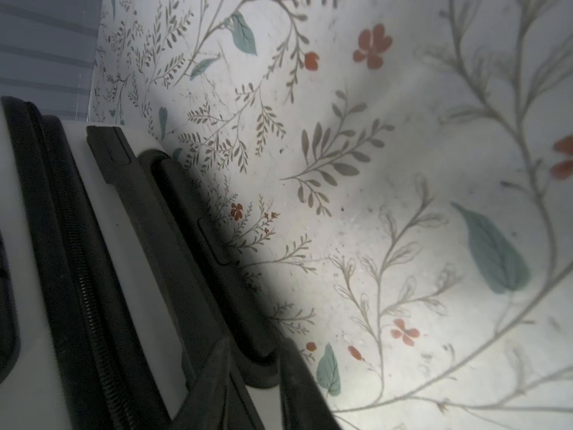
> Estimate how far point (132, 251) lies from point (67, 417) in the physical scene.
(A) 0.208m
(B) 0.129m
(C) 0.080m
(C)
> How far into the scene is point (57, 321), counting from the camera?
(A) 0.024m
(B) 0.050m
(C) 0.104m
(C)
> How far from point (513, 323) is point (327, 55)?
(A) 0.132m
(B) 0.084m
(A)
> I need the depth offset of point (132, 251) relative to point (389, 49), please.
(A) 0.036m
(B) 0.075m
(A)
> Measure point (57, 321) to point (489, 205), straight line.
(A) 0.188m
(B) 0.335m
(A)
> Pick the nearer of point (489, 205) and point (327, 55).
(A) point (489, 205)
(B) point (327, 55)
(A)
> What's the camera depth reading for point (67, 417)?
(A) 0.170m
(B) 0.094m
(B)
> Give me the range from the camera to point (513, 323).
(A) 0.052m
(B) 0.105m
(B)
